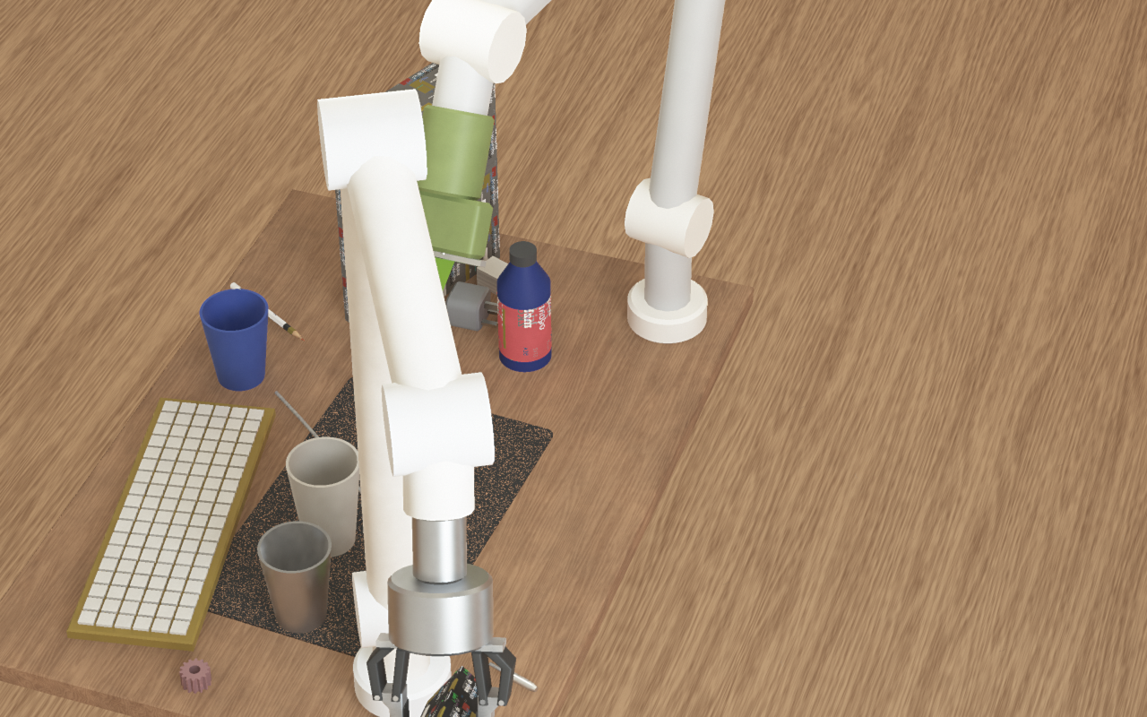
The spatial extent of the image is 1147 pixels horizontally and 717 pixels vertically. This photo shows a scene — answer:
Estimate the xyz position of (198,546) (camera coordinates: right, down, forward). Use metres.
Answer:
(-0.388, 0.194, 2.804)

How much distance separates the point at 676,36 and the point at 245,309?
1.866 feet

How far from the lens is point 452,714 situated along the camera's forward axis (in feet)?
7.169

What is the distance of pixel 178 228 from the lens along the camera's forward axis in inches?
174.24

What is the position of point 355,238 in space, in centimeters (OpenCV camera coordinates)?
(-17.9, -9.8, 221.7)

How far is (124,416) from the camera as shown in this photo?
13.374ft

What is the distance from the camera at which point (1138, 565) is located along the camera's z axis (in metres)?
3.824

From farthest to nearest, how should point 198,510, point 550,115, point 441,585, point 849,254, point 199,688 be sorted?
point 550,115, point 849,254, point 198,510, point 199,688, point 441,585

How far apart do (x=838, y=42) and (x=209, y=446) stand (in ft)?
7.212

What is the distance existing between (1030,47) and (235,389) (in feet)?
7.335

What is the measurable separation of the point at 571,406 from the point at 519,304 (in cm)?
12.7

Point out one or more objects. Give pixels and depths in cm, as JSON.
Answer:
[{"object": "keyboard", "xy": [173, 525], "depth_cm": 282.4}]

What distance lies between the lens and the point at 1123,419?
13.313ft

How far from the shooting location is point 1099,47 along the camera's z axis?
4.812m

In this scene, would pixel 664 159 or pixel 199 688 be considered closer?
pixel 199 688

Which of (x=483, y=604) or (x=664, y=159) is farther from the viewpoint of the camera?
(x=664, y=159)

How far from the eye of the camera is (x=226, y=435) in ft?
9.613

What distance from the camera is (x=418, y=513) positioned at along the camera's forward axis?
6.943 ft
